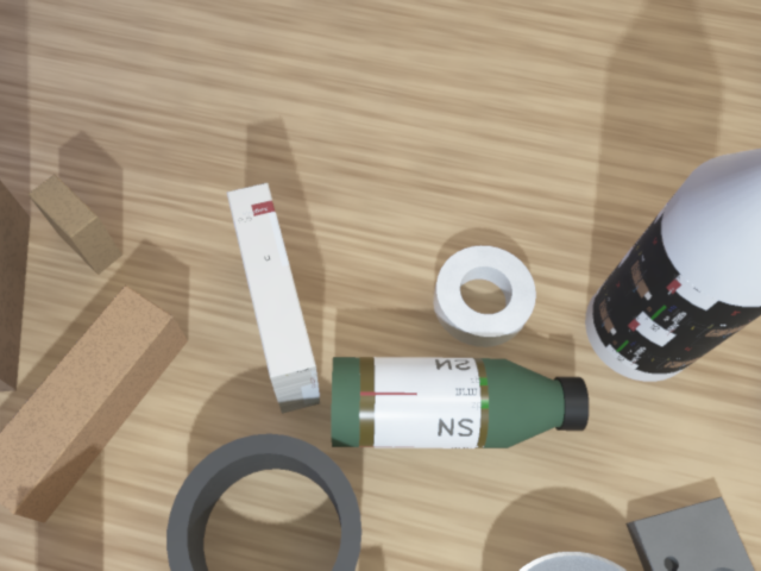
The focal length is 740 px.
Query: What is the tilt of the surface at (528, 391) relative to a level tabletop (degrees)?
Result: 24
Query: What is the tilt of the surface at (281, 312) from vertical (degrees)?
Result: 90
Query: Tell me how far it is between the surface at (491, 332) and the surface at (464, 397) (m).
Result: 0.06
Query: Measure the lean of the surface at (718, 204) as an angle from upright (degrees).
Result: 28
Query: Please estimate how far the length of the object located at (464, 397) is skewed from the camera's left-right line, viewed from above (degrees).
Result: 1
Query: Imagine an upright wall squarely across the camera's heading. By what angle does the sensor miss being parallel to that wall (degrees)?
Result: 66
